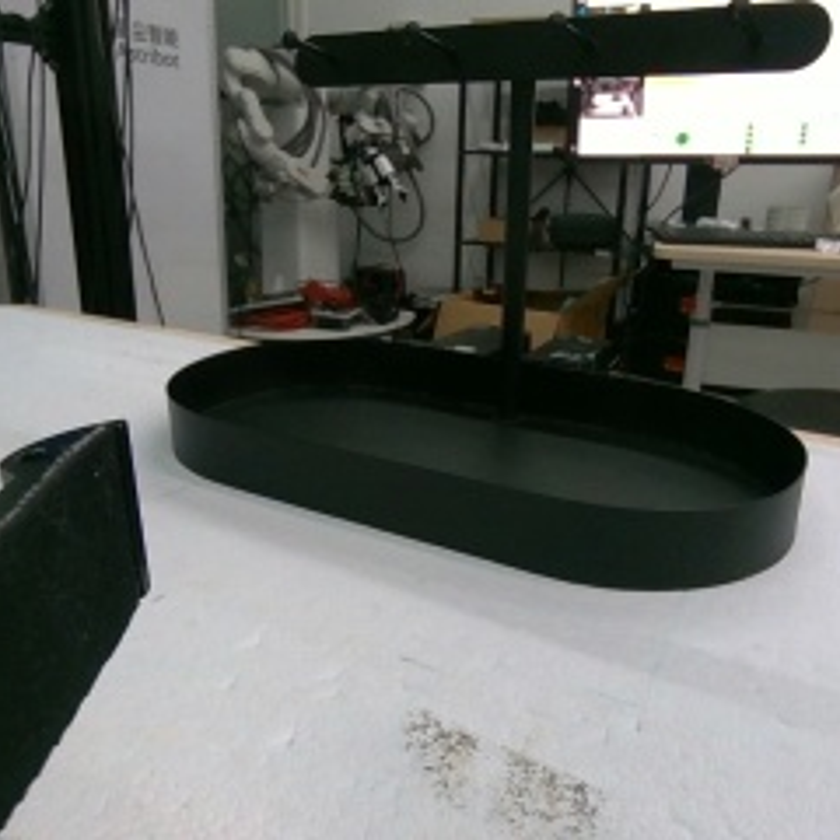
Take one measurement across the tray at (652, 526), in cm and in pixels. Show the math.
Real span: about 25.5 cm
Edges: (169, 408), (797, 512)
Span in pixels = sqrt((797 - 169)^2 + (512 - 408)^2) = 637 px
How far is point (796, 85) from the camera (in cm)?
153.5
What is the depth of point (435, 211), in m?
3.585
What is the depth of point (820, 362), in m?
1.747
